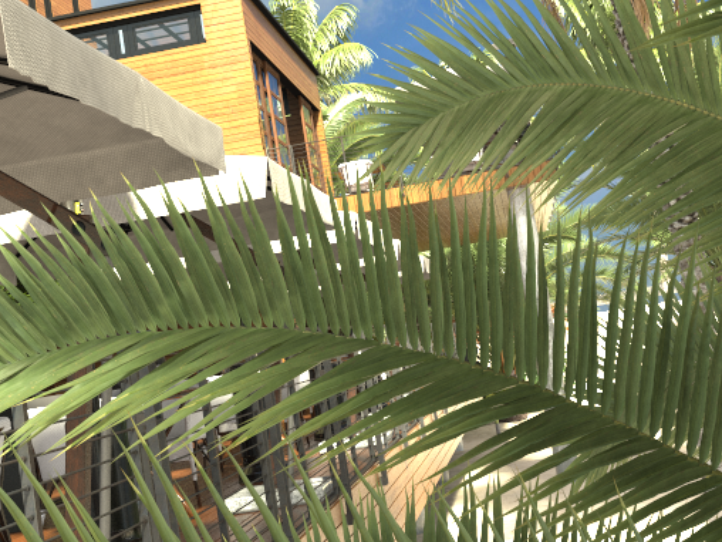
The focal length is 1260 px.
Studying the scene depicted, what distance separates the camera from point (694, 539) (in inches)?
59.9

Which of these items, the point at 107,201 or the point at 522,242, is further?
the point at 522,242

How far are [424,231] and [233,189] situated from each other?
64.5ft

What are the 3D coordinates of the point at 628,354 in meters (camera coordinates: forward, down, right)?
(1.74, 0.11, 0.37)

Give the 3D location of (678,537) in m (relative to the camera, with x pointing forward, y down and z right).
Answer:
(2.18, 0.45, 0.54)

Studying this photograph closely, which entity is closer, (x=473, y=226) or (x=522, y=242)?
(x=522, y=242)

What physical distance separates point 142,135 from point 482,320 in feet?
12.8

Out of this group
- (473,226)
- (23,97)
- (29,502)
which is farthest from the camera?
(473,226)

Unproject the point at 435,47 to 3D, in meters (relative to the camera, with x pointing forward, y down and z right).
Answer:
(3.01, -0.54, 0.18)

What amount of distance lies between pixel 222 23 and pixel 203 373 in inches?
770

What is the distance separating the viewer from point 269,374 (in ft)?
5.55

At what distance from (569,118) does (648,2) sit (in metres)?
0.30

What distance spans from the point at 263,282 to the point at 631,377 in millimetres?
571

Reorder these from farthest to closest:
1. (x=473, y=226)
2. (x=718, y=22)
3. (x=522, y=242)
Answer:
(x=473, y=226), (x=522, y=242), (x=718, y=22)

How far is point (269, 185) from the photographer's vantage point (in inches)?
331

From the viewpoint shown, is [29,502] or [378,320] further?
[29,502]

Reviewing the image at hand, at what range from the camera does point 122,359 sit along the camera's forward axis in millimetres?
1827

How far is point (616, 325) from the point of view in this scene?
1.79 meters

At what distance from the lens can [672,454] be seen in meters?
1.67

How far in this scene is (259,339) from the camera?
1845 mm

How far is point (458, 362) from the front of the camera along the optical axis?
178cm

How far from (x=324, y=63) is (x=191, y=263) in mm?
42612

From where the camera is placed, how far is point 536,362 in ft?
5.76
